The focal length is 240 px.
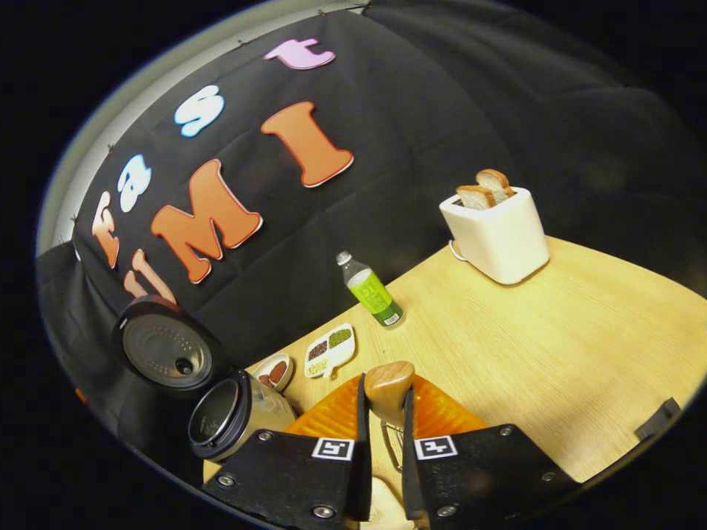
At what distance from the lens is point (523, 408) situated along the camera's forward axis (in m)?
0.172

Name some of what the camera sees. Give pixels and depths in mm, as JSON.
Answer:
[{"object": "divided dish", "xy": [329, 350], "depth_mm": 581}, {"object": "bottle", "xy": [370, 291], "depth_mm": 482}, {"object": "toaster", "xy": [497, 232], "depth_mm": 325}, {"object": "small bowl", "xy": [274, 371], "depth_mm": 630}, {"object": "spoon", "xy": [387, 386], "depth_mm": 108}]

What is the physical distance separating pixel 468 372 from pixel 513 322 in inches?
4.87

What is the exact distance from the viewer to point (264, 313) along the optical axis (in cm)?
78.5

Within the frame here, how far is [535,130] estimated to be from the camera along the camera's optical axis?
43.1cm

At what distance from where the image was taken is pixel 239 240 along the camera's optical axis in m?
0.687

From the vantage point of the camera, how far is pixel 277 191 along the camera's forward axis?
646 mm

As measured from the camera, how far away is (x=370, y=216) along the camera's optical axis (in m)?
0.689

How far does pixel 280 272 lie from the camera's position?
73.5 cm

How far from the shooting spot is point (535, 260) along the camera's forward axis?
336mm

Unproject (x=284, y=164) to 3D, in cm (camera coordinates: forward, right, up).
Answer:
(61.9, -21.1, 33.4)

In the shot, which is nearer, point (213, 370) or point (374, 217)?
point (213, 370)

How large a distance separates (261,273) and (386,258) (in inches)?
16.05

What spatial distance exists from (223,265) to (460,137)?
90.6 cm

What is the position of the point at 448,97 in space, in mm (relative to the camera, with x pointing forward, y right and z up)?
(537, 283, 631)

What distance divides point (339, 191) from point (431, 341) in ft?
1.689

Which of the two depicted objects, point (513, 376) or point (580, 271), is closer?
point (513, 376)

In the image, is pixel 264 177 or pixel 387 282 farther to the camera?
pixel 387 282
